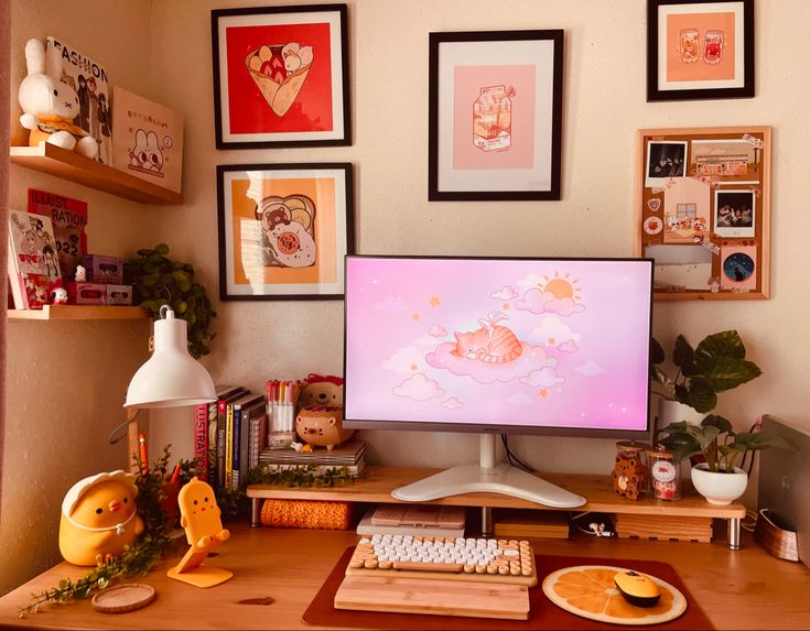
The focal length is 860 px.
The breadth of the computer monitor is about 0.60 m.
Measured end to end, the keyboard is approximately 0.31 m.
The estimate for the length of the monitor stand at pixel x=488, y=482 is 0.38 m.
